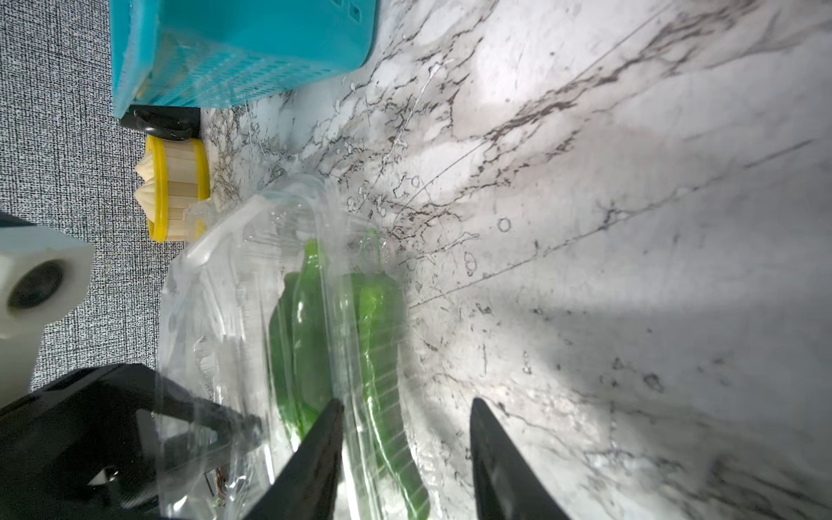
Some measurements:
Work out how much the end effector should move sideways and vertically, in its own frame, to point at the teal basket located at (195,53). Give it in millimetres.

left 100; up 105

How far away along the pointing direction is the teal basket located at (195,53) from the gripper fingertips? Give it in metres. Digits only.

0.098

